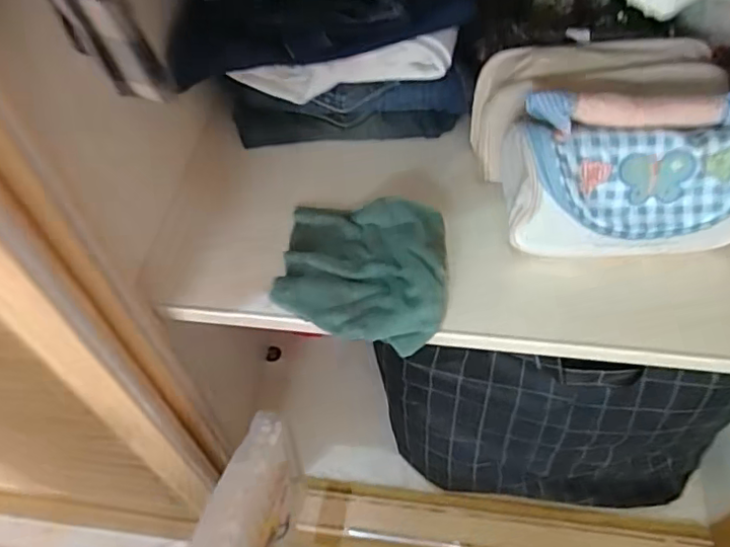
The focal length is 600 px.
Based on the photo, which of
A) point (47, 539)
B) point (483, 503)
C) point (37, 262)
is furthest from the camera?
point (47, 539)

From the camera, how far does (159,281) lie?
60.0cm

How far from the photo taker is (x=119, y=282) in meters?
0.460

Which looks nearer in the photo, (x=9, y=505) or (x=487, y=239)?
(x=487, y=239)

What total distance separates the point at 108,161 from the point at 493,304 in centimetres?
40.9

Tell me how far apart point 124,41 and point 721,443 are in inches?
33.11

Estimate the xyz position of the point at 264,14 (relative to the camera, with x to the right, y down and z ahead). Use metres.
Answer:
(-0.094, -0.241, 0.554)

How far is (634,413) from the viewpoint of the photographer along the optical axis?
2.026ft

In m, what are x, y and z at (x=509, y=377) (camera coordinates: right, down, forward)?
(0.153, 0.110, 0.632)

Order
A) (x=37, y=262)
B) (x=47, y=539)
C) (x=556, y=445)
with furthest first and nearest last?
(x=47, y=539)
(x=556, y=445)
(x=37, y=262)

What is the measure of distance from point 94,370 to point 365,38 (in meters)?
0.363

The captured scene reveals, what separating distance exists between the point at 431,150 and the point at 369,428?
0.513 m

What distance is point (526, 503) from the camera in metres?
0.814

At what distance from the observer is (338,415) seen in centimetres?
97.5

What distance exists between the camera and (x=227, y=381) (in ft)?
3.204

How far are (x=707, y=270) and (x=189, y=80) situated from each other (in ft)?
1.676

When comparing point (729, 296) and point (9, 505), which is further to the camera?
point (9, 505)

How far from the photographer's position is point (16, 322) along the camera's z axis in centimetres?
40.4

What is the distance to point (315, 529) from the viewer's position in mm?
809

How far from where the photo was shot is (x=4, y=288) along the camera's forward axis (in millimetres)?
365

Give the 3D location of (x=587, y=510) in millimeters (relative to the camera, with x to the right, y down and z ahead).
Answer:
(299, 318, 801)

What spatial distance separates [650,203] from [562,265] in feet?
0.292

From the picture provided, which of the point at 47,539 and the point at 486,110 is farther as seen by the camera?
the point at 47,539
